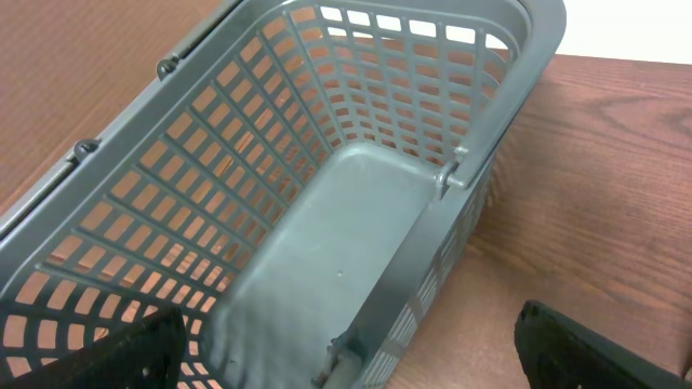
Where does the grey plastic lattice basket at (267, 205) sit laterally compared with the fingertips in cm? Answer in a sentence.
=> Measured left/right from the fingertips, the grey plastic lattice basket sits 10.6 cm to the left.
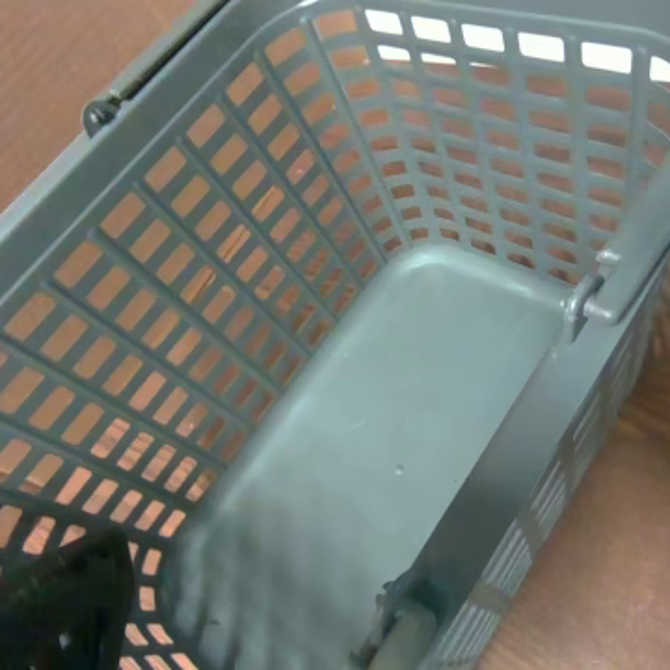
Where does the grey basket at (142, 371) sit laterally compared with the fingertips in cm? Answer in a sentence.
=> Measured left/right from the fingertips, the grey basket sits 17.2 cm to the left.
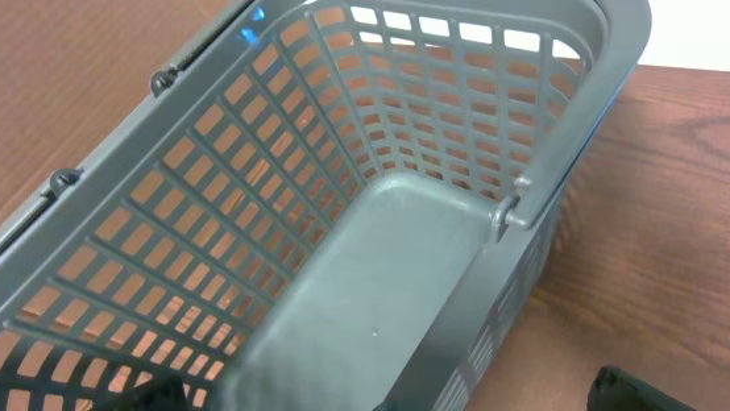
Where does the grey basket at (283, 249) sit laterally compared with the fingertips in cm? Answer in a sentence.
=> Measured left/right from the fingertips, the grey basket sits 11.1 cm to the left.
